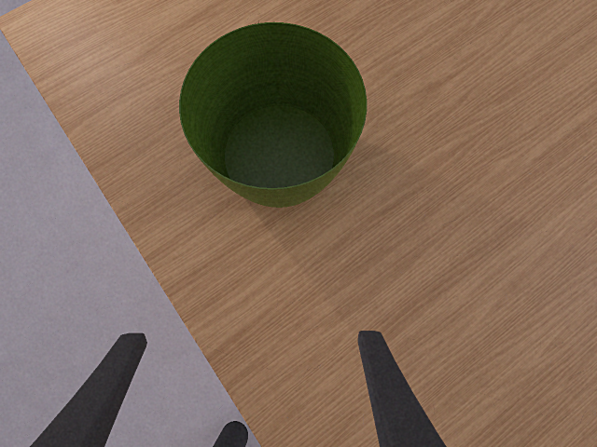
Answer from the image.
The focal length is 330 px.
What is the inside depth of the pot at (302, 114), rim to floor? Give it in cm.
13
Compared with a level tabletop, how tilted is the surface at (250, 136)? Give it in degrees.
0
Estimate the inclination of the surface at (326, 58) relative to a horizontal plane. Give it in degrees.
86
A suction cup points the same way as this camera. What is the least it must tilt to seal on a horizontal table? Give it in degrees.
13
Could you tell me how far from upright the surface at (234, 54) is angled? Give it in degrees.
4
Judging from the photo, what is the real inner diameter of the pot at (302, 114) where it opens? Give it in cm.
19
